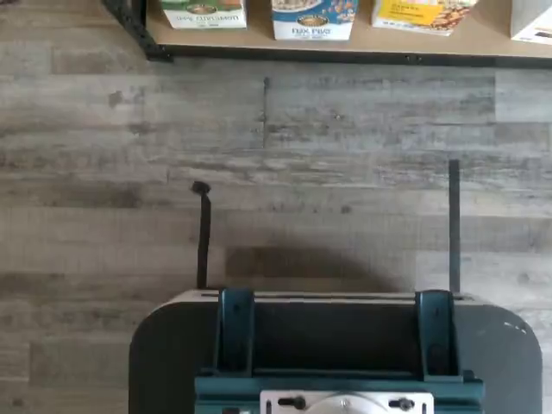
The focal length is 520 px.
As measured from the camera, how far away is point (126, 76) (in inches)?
38.53

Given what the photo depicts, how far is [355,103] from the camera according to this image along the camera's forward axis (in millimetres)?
962

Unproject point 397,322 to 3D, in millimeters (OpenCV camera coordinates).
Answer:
(140, 130, 640)

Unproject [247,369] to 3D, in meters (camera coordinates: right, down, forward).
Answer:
(-0.041, 0.177, 0.602)

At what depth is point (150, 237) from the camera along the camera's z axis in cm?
97.7

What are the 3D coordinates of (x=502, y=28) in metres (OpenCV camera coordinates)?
(0.369, -0.317, 0.883)

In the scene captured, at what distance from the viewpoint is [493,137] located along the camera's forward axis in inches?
37.56

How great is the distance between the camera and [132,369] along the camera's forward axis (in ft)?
2.159

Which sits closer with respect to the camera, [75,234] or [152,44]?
[152,44]

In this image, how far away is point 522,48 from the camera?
2.898 ft

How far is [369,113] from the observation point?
3.153 ft

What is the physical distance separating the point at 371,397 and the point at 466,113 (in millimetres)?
595

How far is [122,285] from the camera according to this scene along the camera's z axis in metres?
0.980

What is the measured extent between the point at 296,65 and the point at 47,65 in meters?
0.469

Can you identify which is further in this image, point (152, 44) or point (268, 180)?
point (268, 180)

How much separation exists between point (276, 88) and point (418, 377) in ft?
1.936

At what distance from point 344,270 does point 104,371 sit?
48.7 centimetres

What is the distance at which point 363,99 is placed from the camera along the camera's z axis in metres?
0.962

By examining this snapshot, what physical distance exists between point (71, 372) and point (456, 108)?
867 mm

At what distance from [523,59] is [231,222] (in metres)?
0.588

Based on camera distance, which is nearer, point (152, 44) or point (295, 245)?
point (152, 44)
